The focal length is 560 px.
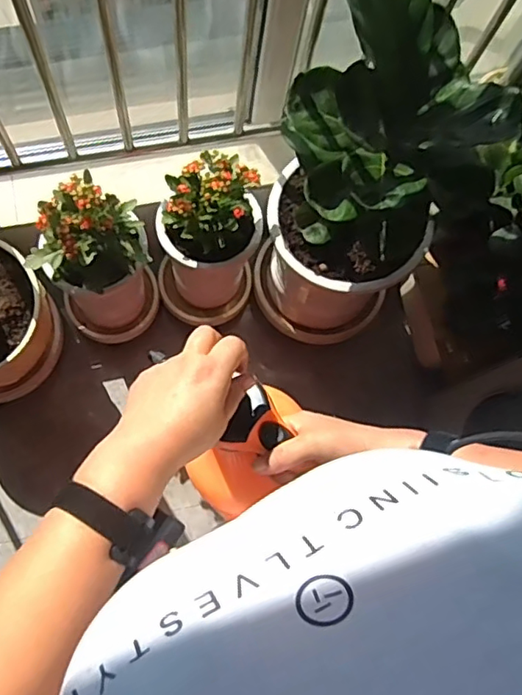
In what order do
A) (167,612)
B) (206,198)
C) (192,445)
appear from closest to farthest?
(167,612) → (192,445) → (206,198)

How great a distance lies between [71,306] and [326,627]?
129.1 centimetres

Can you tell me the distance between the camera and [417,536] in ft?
0.805

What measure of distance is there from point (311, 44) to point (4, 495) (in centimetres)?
122.4

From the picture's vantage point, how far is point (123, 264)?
3.704ft

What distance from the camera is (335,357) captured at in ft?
5.092

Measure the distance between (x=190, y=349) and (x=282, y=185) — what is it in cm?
81.8

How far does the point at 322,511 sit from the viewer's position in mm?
271

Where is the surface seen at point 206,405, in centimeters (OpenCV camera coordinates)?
(-4.2, 4.4, 42.3)

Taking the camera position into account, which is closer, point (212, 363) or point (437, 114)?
point (212, 363)

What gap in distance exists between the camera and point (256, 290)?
1.478 m

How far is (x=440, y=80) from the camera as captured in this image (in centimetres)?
100.4

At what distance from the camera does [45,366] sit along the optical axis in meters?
1.402

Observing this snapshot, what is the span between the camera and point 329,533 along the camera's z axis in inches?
10.21

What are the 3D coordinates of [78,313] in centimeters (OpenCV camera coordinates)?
(-46.4, -8.6, 139.1)

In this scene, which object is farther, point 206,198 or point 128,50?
point 128,50

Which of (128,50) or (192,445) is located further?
(128,50)

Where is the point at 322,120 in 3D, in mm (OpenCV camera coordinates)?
(98, -376, 965)

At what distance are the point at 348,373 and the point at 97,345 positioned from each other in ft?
2.227

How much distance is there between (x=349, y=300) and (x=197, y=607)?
1.216 meters

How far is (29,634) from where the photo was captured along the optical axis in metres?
0.310

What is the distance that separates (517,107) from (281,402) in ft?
1.891

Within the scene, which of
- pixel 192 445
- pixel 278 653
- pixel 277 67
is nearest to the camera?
pixel 278 653
